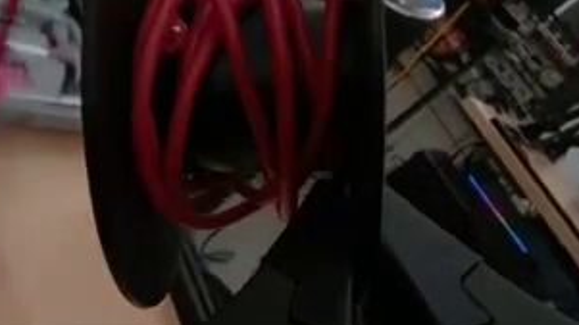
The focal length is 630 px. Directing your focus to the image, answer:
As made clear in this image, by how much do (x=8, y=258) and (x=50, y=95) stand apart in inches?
5.69

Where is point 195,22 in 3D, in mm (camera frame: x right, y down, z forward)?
(-17, -25, 111)

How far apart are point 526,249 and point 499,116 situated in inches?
20.40

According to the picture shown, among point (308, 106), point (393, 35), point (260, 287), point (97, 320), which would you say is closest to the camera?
point (260, 287)

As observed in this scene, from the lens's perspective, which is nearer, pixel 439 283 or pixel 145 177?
pixel 439 283

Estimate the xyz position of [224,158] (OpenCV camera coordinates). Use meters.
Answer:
(-0.012, -0.001, 0.118)

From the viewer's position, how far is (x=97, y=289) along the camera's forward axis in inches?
17.23

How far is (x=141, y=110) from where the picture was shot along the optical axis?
0.11m

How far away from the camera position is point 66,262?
432 mm

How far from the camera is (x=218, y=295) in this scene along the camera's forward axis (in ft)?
1.69

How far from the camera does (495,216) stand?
2.21 m

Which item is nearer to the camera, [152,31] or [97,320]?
[152,31]

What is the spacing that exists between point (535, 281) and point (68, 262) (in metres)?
1.97

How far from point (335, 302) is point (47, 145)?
0.46m

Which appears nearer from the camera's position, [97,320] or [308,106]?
[308,106]

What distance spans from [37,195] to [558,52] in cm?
480.2

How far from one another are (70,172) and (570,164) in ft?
10.10

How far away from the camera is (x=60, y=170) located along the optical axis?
47.5 cm

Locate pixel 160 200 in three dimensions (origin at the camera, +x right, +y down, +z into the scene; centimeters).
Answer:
(-2.3, 0.7, 11.2)

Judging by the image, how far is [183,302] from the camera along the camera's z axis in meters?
0.48

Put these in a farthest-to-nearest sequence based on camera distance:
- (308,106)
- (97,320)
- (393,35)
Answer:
1. (393,35)
2. (97,320)
3. (308,106)

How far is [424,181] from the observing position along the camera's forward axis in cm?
202.5

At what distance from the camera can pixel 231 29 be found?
107mm
